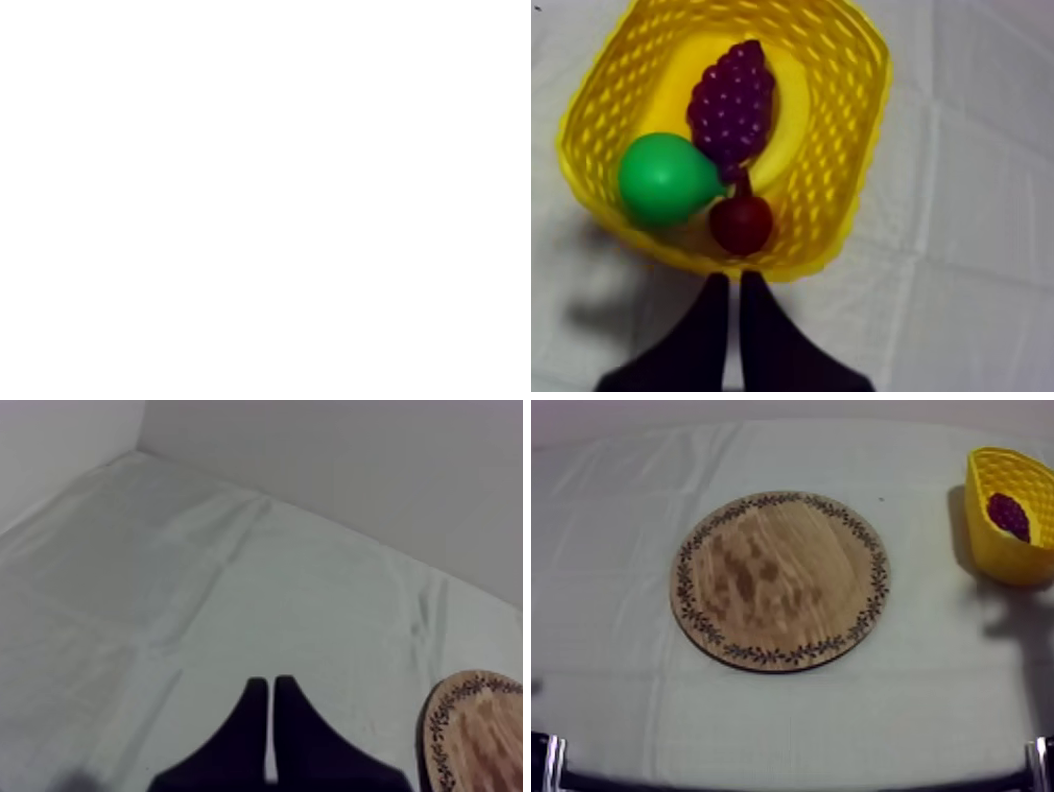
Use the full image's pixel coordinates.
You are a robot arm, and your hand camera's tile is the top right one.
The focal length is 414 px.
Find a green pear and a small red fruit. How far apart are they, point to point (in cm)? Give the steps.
Green pear: at (665, 180), depth ~ 26.1 cm
Small red fruit: at (741, 222), depth ~ 28.7 cm
Offset across the image ~ 5.6 cm
Depth offset = 28.7 - 26.1 = 2.6 cm
Total distance = sqrt(offset across the image**2 + depth offset**2) = sqrt(5.6**2 + 2.6**2) = 6.2 cm
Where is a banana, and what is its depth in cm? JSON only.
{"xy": [794, 132], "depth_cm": 31.5}
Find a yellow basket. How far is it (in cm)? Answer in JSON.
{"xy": [851, 58], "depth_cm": 29.9}
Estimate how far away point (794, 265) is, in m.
0.228
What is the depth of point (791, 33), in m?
0.321
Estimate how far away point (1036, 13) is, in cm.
45.4
